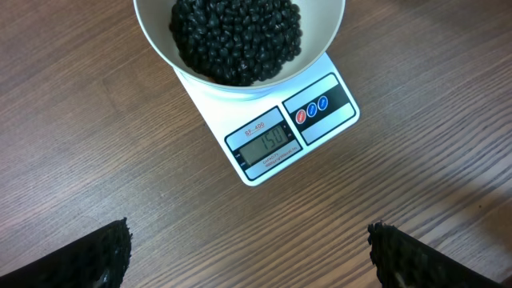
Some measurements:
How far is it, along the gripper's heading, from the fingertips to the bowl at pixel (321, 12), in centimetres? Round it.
20 centimetres from the fingertips.

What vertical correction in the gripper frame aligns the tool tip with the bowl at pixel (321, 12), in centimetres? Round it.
For the arm to point straight at the bowl at pixel (321, 12), its up/down shift in the end effector's frame is 8 centimetres up.

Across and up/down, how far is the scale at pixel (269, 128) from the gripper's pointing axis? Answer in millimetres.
Move the gripper 14 millimetres to the right and 35 millimetres down.

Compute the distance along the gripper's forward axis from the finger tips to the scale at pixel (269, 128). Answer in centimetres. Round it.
Approx. 19 centimetres.

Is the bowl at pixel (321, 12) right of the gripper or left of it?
Right!

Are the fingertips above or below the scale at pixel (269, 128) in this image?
In the image, the fingertips are below the scale at pixel (269, 128).

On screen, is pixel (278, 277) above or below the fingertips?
In the photo, pixel (278, 277) is below the fingertips.

